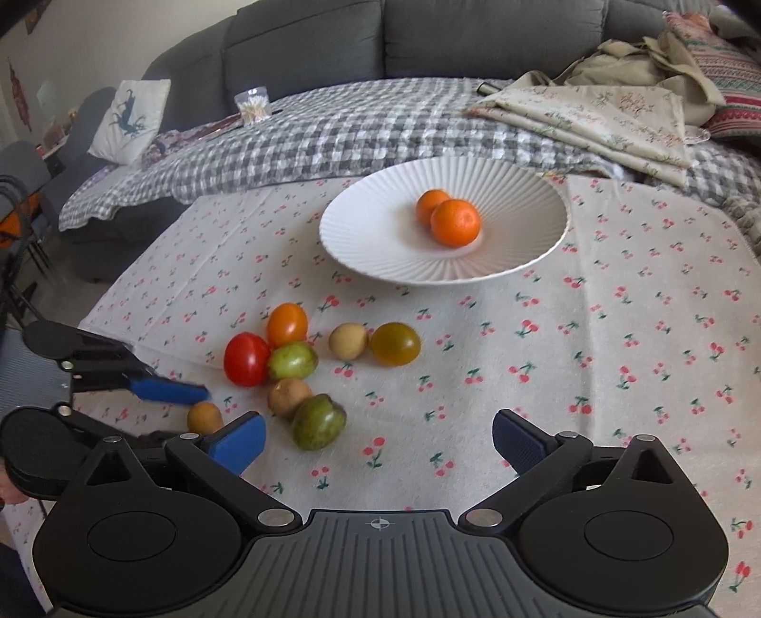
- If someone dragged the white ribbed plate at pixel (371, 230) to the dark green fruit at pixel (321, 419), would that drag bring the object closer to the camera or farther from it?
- closer
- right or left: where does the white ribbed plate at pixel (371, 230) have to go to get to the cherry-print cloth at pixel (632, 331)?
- right
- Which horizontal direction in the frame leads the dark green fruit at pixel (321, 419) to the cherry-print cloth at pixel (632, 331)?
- right
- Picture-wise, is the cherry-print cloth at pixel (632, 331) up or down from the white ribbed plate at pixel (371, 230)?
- down
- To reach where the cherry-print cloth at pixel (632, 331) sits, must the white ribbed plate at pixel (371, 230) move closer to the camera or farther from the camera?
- closer
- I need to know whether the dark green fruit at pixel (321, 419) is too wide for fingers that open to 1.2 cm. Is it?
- yes
